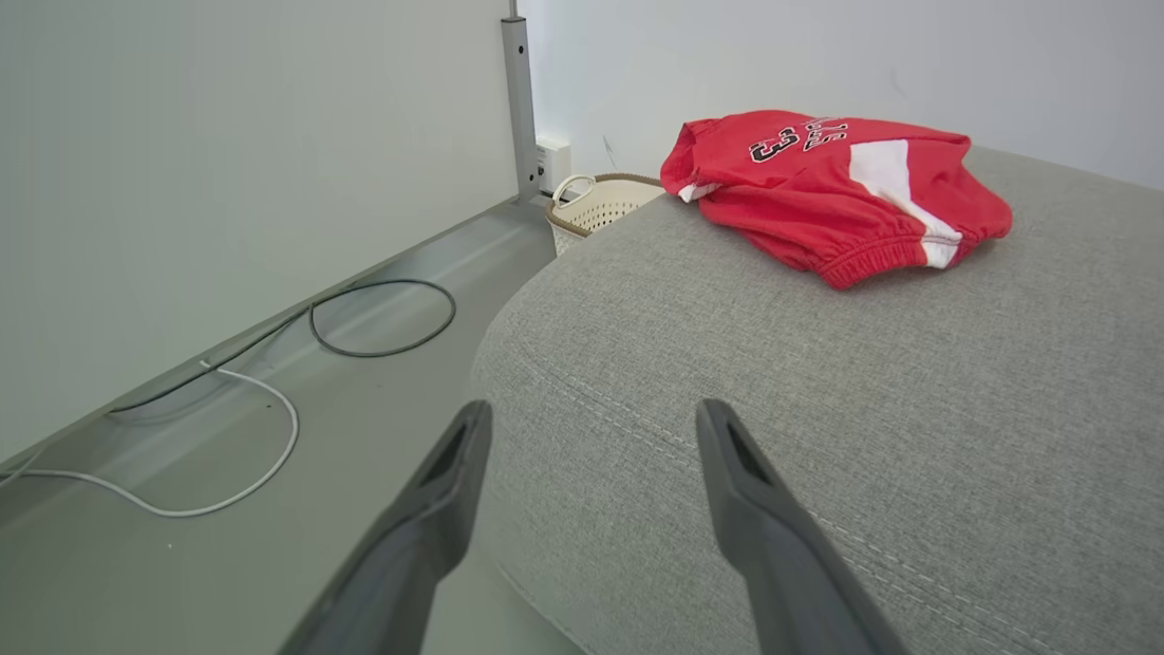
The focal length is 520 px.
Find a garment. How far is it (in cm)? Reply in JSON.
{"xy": [852, 197], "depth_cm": 26.8}
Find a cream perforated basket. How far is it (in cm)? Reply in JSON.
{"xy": [617, 193], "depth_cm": 86.0}
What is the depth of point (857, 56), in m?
0.591
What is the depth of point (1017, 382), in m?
0.208
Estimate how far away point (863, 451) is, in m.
0.204
